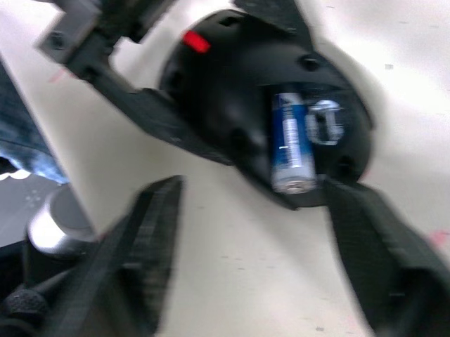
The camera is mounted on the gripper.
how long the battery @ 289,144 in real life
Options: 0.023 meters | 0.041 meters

0.041 meters

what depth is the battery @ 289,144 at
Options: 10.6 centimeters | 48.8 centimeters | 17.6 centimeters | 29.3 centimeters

10.6 centimeters

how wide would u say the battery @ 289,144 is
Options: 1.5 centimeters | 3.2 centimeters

1.5 centimeters

